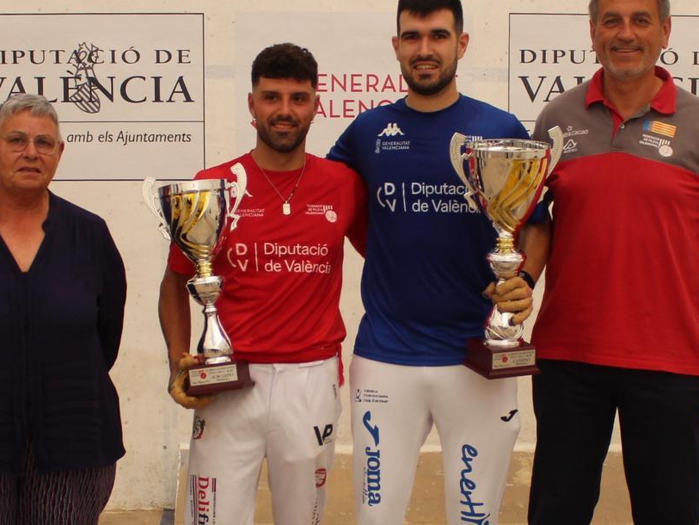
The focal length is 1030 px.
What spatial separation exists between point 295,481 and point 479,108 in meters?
1.07

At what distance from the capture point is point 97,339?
8.15ft

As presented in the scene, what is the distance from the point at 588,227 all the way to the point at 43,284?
52.7 inches

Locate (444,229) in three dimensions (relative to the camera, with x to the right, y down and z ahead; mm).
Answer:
(239, -84, 2615)

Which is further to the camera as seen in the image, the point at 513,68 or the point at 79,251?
the point at 513,68

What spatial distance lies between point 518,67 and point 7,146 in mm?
2675

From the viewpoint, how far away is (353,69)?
4.47 m

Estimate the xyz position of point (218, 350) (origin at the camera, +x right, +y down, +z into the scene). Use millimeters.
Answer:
(-317, 214, 2493)

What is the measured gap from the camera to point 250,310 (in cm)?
260

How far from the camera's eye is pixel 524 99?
14.8 ft

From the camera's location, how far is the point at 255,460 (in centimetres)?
261

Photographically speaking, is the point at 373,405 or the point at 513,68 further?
the point at 513,68

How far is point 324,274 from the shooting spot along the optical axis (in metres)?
2.63

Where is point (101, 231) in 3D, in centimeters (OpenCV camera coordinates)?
(-61, -8, 254)

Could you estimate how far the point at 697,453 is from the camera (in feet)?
8.70

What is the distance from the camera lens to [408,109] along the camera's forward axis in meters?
2.68

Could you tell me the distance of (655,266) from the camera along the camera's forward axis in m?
2.60

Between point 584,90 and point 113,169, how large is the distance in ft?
7.71

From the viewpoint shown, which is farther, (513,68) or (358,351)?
(513,68)

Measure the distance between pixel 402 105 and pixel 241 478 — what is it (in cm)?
104

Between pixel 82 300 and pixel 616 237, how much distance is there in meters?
1.31
